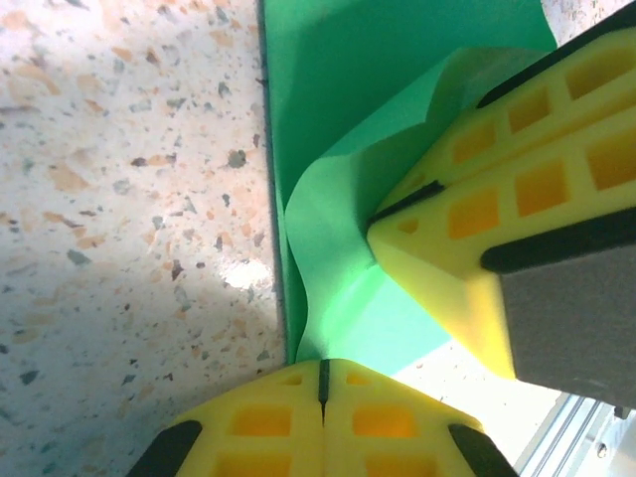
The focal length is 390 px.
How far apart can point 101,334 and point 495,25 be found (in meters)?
0.125

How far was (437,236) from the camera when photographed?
7.1cm

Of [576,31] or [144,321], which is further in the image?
[576,31]

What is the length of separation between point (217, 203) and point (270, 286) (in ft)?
0.070

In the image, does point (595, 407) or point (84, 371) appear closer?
point (84, 371)

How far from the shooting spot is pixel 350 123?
8.5cm

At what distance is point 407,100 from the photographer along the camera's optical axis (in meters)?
0.087

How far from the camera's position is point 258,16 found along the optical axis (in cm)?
6.9

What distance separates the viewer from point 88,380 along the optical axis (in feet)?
0.207

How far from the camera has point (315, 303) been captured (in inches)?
3.46

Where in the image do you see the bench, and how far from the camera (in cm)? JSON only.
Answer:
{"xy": [119, 199], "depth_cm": 6.1}

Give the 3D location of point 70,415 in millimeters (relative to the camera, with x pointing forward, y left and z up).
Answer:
(62, 40, -29)

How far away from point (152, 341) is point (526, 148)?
7.5cm

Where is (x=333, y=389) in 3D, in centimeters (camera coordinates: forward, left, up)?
(7.3, -0.3, -2.9)

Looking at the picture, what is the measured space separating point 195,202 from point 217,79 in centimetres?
2.2

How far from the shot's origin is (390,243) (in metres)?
0.082

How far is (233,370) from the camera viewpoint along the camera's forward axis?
7.9 centimetres

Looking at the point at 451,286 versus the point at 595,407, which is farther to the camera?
the point at 595,407
